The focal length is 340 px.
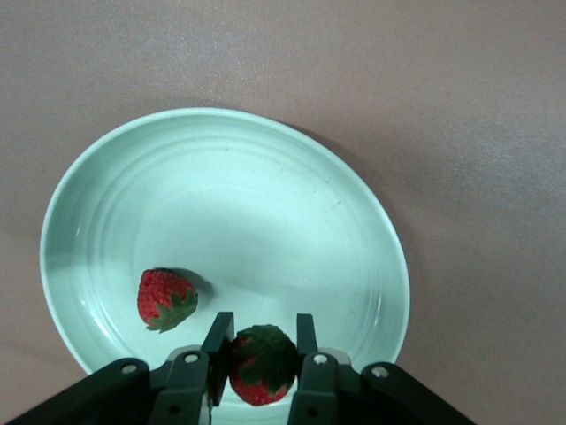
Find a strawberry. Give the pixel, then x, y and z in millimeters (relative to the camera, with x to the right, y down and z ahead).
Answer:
[262,365], at (-9, 58, 133)

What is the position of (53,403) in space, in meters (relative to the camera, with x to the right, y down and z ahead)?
(-0.063, 0.051, 0.093)

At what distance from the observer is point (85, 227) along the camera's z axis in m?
0.19

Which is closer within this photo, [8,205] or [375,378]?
[375,378]

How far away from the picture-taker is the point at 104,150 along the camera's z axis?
0.549 ft

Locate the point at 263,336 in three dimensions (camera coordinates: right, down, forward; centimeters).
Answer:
(-0.9, 4.9, 14.0)

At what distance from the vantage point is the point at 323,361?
0.12 metres

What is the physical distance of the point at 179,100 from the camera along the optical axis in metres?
0.18

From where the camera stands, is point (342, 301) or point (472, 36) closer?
point (472, 36)

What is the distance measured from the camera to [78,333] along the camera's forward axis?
0.20 meters

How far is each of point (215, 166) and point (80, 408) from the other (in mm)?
120

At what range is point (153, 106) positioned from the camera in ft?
0.59

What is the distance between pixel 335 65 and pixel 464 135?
7.2cm

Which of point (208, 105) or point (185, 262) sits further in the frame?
point (185, 262)

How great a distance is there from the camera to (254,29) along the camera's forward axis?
16.4 centimetres

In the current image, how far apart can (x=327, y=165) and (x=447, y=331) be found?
0.13 metres

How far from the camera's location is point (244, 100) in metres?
0.17

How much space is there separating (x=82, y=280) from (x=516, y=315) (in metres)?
0.25
